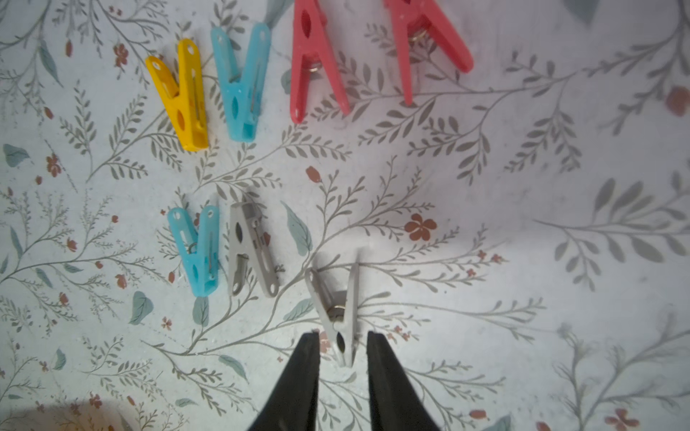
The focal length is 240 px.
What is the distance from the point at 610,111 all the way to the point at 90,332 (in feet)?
1.232

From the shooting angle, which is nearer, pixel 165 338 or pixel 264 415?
pixel 264 415

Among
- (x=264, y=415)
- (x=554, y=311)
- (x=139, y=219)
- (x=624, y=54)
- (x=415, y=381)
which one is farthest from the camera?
(x=139, y=219)

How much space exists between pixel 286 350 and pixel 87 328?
19.3cm

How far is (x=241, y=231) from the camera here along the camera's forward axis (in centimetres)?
14.4

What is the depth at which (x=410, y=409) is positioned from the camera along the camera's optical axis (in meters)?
0.061

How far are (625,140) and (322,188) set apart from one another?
0.134 metres

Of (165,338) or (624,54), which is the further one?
(165,338)

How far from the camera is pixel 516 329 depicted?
12.2cm

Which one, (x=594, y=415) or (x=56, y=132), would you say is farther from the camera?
(x=56, y=132)

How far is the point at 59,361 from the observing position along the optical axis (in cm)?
22.9

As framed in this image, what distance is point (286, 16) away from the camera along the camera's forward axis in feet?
0.418

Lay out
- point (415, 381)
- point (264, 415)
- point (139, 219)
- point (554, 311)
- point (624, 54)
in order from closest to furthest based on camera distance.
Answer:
1. point (264, 415)
2. point (624, 54)
3. point (554, 311)
4. point (415, 381)
5. point (139, 219)

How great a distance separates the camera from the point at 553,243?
11.2cm

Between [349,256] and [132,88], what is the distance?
17.7 cm

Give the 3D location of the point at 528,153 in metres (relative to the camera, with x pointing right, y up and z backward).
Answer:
(0.084, 0.024, -0.109)

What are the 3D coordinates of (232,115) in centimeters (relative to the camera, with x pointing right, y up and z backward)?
(-6.0, 4.9, -13.1)

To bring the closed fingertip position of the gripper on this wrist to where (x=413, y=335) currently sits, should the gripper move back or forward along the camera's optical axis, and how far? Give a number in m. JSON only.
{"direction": "forward", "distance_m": 0.041}

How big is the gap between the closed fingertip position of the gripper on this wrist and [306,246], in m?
0.063

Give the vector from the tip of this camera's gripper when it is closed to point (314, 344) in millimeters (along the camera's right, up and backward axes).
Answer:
(-11, 3, 2)

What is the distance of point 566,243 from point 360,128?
109 millimetres

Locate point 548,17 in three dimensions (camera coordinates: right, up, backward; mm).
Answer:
(86, 75, -100)

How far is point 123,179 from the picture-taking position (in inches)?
6.84

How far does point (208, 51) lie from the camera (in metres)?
0.142

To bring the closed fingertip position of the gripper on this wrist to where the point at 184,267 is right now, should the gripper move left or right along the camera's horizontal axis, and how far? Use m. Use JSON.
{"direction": "left", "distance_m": 0.102}

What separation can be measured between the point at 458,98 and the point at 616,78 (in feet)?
0.193

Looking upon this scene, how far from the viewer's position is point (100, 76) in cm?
16.5
